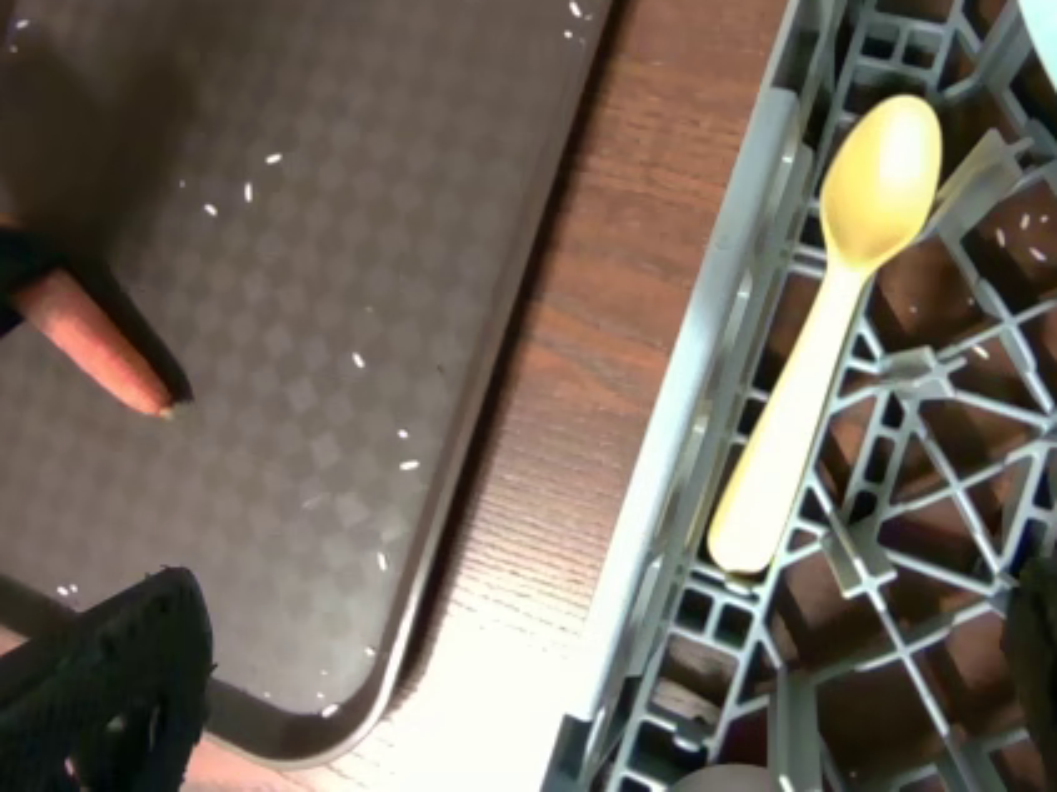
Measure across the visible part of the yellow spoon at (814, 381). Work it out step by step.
Physical span ≈ 15.7 cm
Edge pixels: (751, 573), (909, 99)
Span in pixels = sqrt((909 - 751)^2 + (573 - 99)^2) = 500 px
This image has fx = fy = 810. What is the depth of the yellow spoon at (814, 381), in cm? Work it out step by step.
Depth = focal length * physical span / span in pixels = 810 * 15.7 / 500 = 25.4 cm
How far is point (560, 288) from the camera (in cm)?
30.6
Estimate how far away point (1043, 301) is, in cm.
25.1
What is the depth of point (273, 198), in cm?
33.4
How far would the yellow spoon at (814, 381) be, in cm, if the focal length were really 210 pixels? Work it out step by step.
Depth = focal length * physical span / span in pixels = 210 * 15.7 / 500 = 6.6 cm
